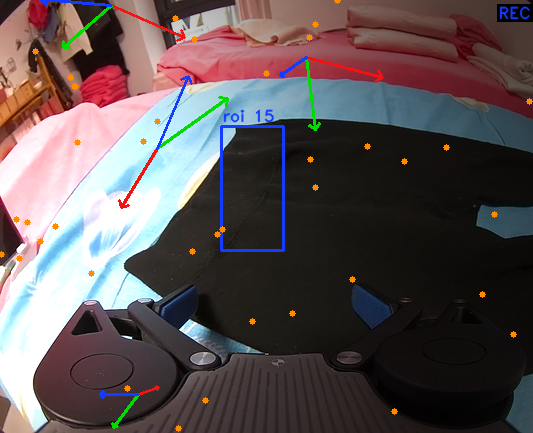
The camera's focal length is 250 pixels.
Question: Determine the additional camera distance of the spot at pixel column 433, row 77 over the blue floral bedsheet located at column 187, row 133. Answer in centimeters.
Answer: 30.2

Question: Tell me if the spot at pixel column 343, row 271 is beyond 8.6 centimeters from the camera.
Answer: Yes

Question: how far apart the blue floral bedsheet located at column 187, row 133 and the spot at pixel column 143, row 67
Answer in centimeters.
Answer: 179.5

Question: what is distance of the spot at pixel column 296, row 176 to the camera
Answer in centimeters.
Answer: 25.5

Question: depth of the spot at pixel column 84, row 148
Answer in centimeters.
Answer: 38.0

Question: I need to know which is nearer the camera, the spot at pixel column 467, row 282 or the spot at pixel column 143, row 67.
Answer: spot at pixel column 467, row 282

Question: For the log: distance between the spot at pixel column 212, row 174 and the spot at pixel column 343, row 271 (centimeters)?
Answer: 18.0

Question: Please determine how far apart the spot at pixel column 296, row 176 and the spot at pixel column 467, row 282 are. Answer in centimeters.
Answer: 18.9

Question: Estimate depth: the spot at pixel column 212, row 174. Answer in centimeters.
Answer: 27.1

